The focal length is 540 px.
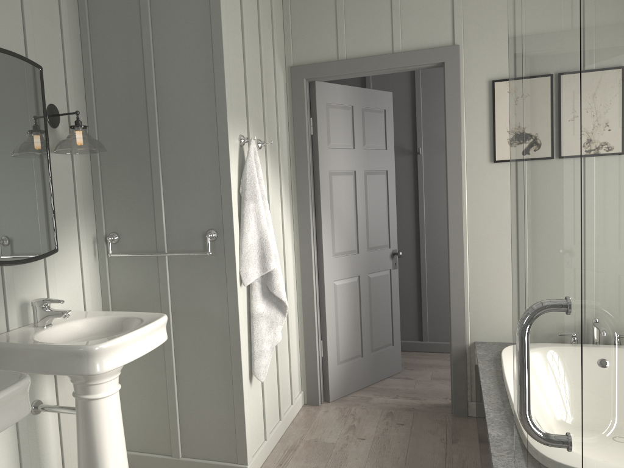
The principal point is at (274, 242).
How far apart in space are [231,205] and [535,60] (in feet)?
5.41

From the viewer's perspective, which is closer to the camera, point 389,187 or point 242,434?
point 242,434

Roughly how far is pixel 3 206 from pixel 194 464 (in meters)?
1.53

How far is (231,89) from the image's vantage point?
2.55 m

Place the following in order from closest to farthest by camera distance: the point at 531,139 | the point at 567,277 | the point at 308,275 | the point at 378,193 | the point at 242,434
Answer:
the point at 567,277 < the point at 531,139 < the point at 242,434 < the point at 308,275 < the point at 378,193

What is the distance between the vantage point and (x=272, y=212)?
3044 millimetres

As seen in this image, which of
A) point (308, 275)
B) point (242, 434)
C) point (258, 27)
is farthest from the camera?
point (308, 275)

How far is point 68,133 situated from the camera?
8.44 feet

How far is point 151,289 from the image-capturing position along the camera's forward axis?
8.86ft

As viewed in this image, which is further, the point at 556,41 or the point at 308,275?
the point at 308,275

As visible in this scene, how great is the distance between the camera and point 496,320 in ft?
10.4

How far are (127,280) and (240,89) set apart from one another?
1.11m

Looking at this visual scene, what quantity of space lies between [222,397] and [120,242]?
0.93 meters

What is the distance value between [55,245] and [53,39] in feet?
3.13

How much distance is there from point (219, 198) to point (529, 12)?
1.66 metres

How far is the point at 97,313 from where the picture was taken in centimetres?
247

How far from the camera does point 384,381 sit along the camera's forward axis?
3.93 meters

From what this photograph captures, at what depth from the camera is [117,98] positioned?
2655mm

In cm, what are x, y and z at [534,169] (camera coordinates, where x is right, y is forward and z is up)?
(52, 108, 15)

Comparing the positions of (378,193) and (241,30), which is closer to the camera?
(241,30)

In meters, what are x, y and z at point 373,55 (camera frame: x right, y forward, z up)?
(0.60, 3.24, 1.12)

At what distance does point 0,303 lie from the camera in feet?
7.10

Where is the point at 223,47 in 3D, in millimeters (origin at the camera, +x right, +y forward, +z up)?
(-229, 2456, 887)
